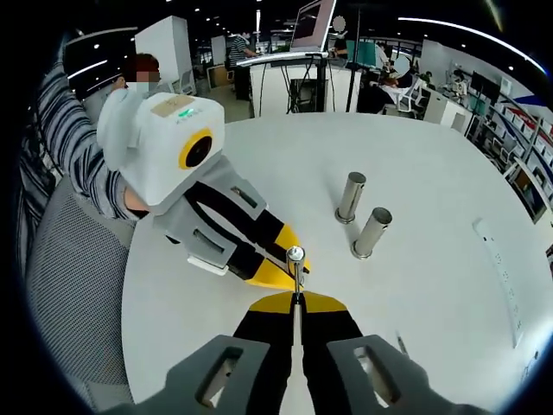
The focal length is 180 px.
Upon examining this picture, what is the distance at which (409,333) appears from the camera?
5.02 inches

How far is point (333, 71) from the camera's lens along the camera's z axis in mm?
1436

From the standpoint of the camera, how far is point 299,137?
1.190 ft

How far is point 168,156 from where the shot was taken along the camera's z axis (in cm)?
7.7

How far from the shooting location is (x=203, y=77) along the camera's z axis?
352.2 centimetres

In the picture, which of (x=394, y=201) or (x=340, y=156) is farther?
(x=340, y=156)

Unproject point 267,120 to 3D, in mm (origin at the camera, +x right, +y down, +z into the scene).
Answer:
(-52, -233, 427)

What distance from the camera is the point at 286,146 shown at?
0.34m

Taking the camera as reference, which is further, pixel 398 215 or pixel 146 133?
pixel 398 215

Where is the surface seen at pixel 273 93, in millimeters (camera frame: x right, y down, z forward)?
(-152, -1266, 1676)

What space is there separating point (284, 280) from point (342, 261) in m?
0.08

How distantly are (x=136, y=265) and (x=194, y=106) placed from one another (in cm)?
22.6

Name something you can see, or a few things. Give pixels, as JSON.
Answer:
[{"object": "cotter pin", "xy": [295, 278]}]

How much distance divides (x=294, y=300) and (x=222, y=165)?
0.12 meters

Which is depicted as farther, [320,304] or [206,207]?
[206,207]

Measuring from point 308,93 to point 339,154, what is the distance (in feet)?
7.96

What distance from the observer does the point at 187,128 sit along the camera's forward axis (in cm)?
7.6

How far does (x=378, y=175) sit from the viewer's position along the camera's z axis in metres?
0.28
